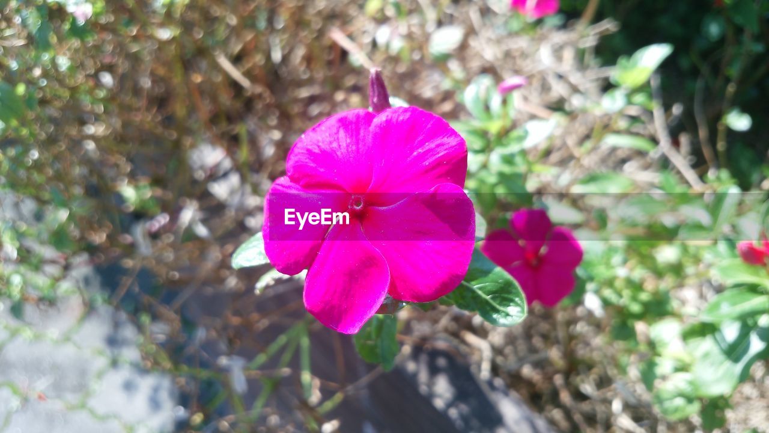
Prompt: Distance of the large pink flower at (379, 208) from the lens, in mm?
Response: 127 millimetres

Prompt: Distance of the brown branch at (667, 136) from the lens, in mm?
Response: 285 millimetres

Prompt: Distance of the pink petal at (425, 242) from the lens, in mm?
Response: 123 millimetres

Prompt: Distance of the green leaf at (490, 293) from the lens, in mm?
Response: 143 millimetres

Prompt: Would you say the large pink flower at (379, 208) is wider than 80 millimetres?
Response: no

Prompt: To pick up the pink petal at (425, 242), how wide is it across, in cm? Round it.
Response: 2 centimetres

